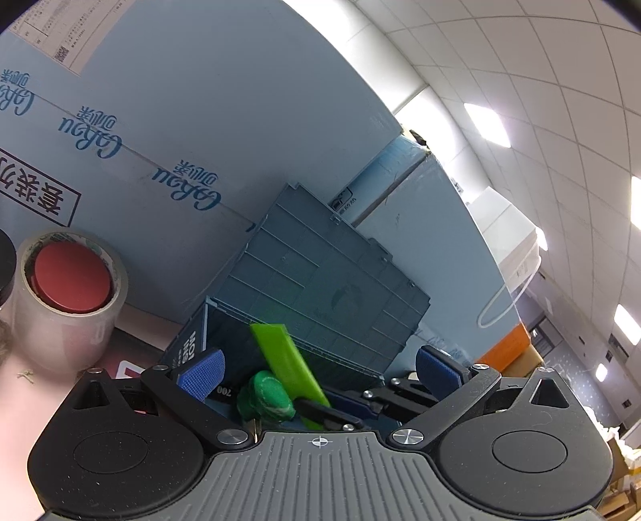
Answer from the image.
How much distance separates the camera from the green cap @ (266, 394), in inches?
about 8.9 in

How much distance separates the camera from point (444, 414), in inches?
about 2.6 in

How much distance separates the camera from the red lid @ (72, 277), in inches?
about 5.9 in

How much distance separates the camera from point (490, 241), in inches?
about 14.9 in

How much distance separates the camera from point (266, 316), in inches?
about 8.6 in

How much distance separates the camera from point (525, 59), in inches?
about 55.5 in

